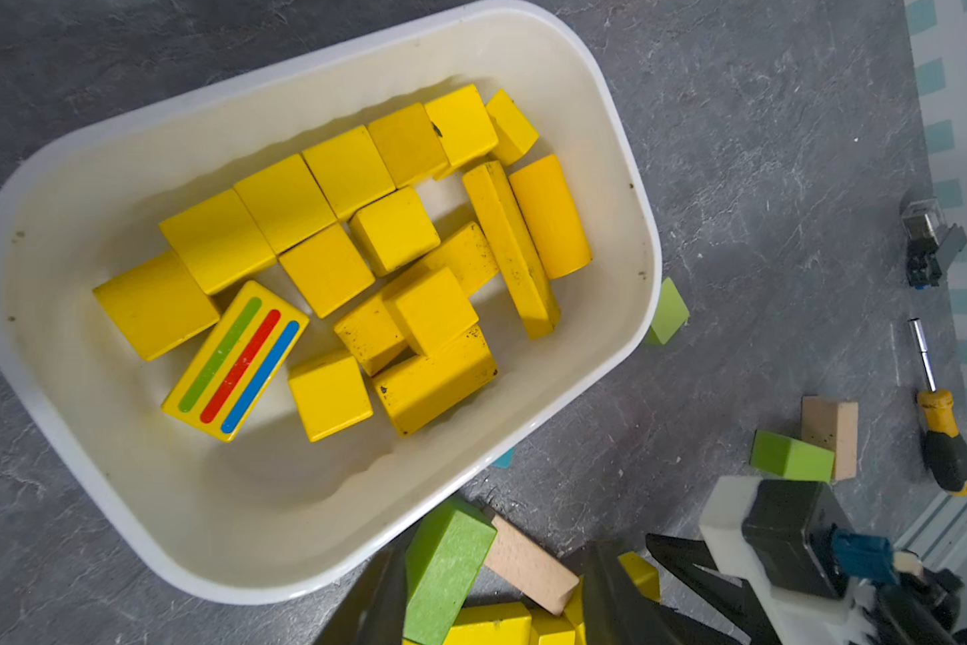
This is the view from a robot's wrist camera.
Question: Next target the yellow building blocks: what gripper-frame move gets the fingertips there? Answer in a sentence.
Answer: From the current fingertip position, the yellow building blocks is reached by moving 0.044 m left, 0.030 m up and 0.138 m forward.

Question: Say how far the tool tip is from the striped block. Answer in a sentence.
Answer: From the end effector fingertips to the striped block it is 0.138 m.

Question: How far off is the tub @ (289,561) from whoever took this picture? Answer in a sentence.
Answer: Looking through the camera, the tub is about 0.171 m away.

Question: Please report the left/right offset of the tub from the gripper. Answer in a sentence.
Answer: Measured left/right from the fingertips, the tub sits 0.077 m left.

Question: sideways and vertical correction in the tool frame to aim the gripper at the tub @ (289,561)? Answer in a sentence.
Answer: To center the tub @ (289,561) on the tool axis, the gripper moves 0.077 m left and 0.065 m down.

